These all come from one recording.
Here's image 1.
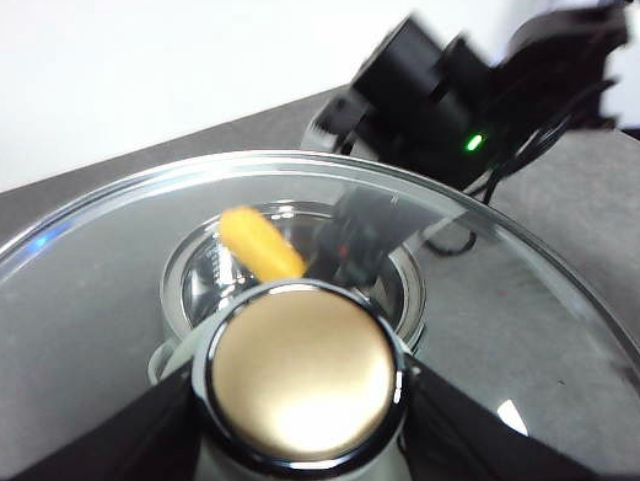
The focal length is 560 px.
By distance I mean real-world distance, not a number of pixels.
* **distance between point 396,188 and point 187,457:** 6.0 in.
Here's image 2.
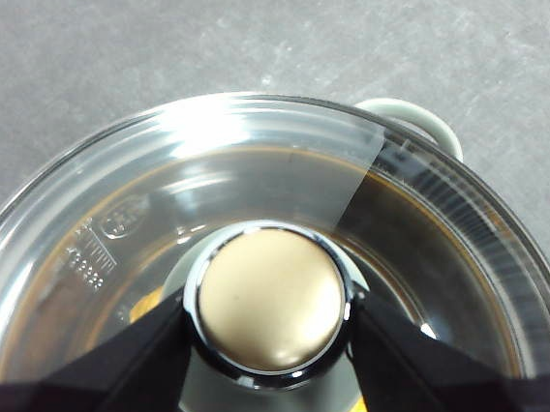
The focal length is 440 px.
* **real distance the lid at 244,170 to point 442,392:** 6.2 in.
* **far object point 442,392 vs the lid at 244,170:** The lid at 244,170.
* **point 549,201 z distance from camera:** 14.1 in.
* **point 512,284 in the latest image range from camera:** 7.5 in.
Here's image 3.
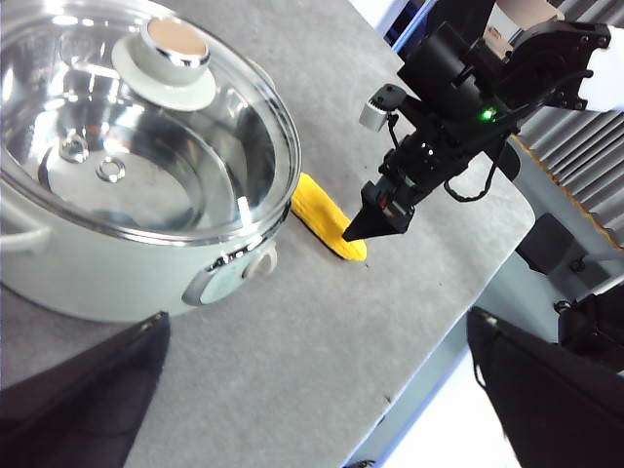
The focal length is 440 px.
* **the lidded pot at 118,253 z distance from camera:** 10.7 in.
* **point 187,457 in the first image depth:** 4.3 in.
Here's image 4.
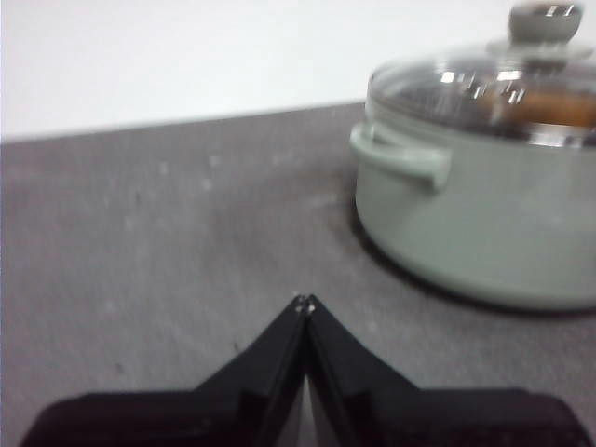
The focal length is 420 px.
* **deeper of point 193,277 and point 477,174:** Point 193,277.
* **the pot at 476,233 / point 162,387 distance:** 8.3 in.
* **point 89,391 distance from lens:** 9.9 in.
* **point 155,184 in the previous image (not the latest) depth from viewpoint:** 17.1 in.
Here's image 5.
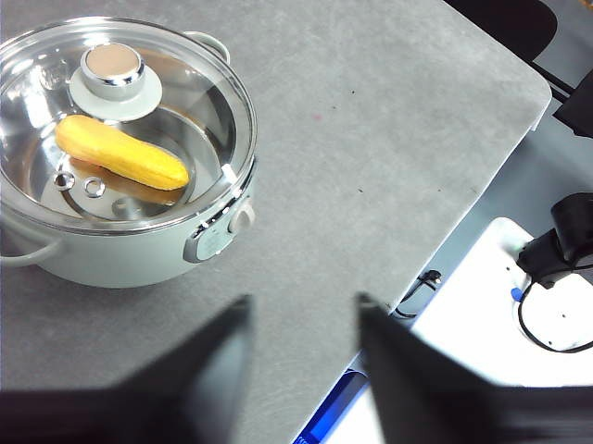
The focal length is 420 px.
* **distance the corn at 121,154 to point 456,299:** 16.4 in.
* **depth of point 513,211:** 68.7 in.
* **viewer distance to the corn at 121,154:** 15.9 in.
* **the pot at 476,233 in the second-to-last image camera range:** 10.2 in.
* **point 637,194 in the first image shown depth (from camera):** 33.3 in.
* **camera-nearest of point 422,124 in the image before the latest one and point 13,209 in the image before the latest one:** Point 422,124 in the image before the latest one.
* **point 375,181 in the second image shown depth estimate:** 8.6 in.
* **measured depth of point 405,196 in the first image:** 9.2 in.
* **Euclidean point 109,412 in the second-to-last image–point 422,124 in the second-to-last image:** 9.5 in.
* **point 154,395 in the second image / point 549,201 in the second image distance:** 14.2 in.
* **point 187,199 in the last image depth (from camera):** 17.8 in.
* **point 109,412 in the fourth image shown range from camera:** 2.1 in.
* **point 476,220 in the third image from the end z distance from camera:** 29.6 in.
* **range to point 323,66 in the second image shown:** 16.4 in.
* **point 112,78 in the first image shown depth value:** 30.3 in.
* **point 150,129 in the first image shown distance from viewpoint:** 33.8 in.
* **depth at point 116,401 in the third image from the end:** 4.0 in.
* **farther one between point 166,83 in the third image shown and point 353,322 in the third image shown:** Point 353,322 in the third image shown.
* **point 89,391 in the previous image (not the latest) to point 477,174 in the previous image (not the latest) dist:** 10.3 in.
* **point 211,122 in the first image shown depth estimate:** 36.4 in.
